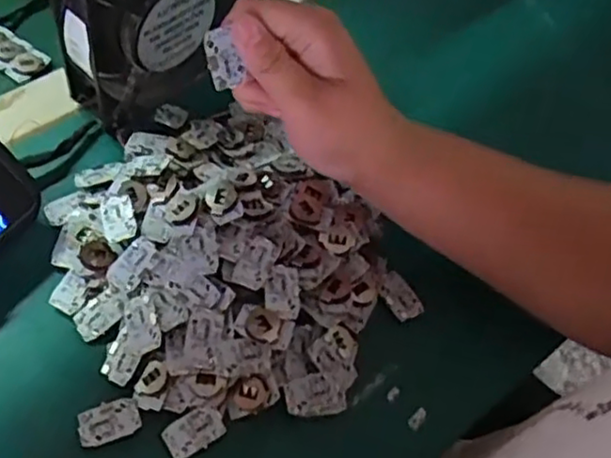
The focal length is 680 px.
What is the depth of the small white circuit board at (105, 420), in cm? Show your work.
Edges: (77, 433), (139, 410)
True size ≈ 3.3 cm
Apparent size = √((139 - 77)² + (433 - 410)²) = 66 px
Depth = focal length × true size / apparent size = 680 × 3.3 / 66 = 34.0 cm
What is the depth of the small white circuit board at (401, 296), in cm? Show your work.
Edges: (381, 274), (415, 318)
True size ≈ 3.2 cm
Apparent size = √((415 - 381)² + (318 - 274)²) = 56 px
Depth = focal length × true size / apparent size = 680 × 3.2 / 56 = 38.9 cm
